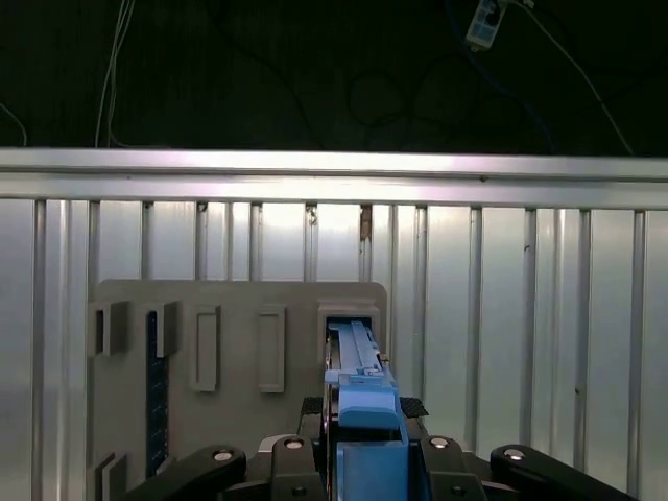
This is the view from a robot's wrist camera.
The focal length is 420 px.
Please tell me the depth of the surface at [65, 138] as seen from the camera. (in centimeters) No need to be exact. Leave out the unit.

114

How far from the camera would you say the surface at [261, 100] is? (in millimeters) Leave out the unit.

1133

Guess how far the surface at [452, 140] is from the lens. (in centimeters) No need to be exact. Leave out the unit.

113

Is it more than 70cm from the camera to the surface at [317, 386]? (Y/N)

N

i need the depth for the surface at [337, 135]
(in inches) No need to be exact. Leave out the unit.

45

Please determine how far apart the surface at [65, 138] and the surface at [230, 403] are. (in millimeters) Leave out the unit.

1170

